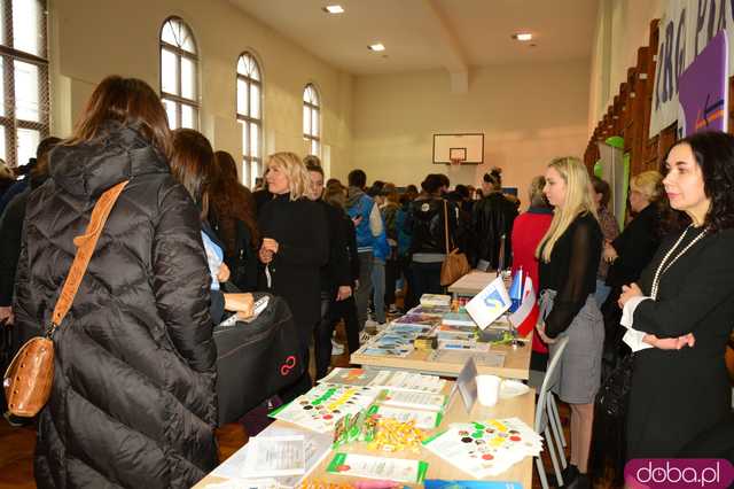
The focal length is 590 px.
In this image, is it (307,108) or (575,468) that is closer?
(575,468)

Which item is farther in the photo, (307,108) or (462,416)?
(307,108)

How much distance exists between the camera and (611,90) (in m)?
7.05

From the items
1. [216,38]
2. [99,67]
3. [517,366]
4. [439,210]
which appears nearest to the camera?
[517,366]

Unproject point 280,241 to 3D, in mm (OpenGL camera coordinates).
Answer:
(-451, 15, -3098)

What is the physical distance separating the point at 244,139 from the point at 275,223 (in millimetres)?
8310

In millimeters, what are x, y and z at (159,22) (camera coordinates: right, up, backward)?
(-2895, 3103, -8312)

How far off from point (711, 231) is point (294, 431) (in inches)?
49.7

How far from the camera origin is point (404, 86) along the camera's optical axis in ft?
50.0

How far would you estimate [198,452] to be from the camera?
1500 millimetres

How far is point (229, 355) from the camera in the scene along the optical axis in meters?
1.71

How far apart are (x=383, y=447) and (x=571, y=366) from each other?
134cm

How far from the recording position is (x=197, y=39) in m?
9.20

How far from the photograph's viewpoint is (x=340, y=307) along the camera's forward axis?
4211mm

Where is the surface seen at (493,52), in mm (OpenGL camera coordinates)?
(2778, 4211, -13031)

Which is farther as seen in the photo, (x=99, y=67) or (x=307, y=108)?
(x=307, y=108)

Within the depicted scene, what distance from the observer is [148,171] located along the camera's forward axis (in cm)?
146

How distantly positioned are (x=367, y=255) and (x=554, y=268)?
9.59 feet

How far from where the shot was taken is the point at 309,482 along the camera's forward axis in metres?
1.35

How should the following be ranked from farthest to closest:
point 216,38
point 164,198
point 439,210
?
point 216,38 > point 439,210 > point 164,198

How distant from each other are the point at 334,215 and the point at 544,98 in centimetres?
1140

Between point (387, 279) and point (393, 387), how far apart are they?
5.40 m

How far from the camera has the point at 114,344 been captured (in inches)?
55.6
